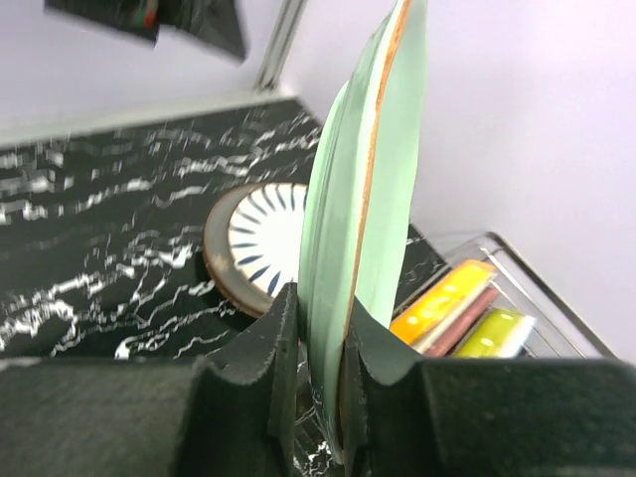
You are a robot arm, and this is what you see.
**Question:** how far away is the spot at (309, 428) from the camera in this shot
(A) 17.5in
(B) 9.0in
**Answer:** A

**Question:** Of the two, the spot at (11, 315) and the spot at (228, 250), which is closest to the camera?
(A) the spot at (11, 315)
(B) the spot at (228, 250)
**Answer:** A

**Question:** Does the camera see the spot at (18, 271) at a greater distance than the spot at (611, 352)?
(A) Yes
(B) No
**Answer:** B

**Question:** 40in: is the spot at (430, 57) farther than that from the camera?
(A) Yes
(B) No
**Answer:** B

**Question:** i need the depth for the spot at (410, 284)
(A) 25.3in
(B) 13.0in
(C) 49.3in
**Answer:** A

